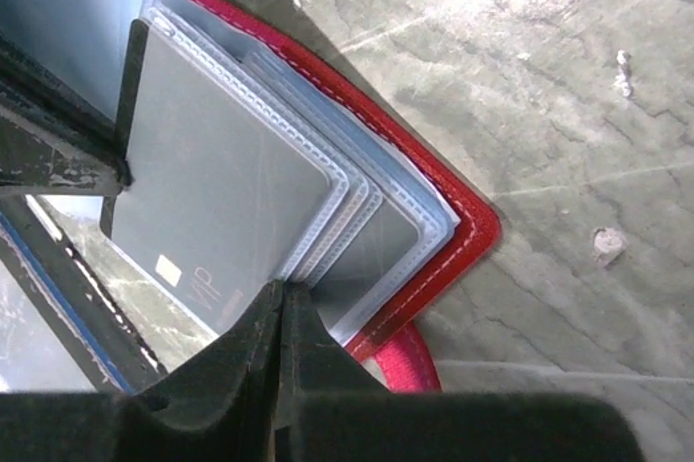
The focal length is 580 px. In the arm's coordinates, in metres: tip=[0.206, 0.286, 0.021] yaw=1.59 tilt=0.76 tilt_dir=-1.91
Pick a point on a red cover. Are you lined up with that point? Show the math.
Red cover: pixel (479, 227)
Spot straight below the gripper: (318, 270)
Offset right in the picture ≈ 0.043 m
Offset up in the picture ≈ 0.036 m
Picture right, in the arm's axes = (cos(yaw), sin(yaw)) = (cos(1.59), sin(1.59)) = (-0.019, 1.000)
Picture up, in the arm's axes = (-sin(yaw), cos(yaw)) = (-1.000, -0.019)
Move = offset right * picture right + offset up * picture up = 0.043 * (-0.019, 1.000) + 0.036 * (-1.000, -0.019) = (-0.037, 0.042) m
New position = tip + move = (0.206, 0.286) + (-0.037, 0.042) = (0.169, 0.328) m
Distance to move = sqrt((-0.037)^2 + 0.042^2) = 0.056 m
Lined up (within 0.02 m)? 0.056 >= 0.02, so no
